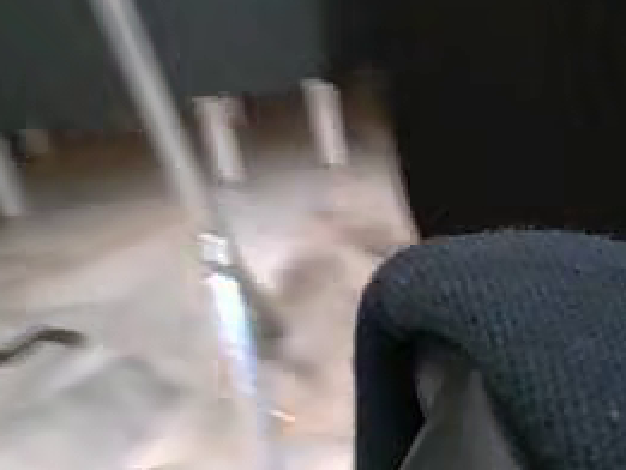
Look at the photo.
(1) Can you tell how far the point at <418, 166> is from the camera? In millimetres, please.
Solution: 1058 mm.
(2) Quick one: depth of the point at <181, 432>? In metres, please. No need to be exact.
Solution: 1.27 m.
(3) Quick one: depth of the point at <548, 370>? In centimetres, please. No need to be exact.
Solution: 7 cm.
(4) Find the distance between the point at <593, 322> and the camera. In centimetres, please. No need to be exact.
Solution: 8 cm.
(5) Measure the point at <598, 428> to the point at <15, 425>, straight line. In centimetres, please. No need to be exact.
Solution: 136 cm.
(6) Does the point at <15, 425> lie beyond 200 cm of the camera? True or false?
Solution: False.
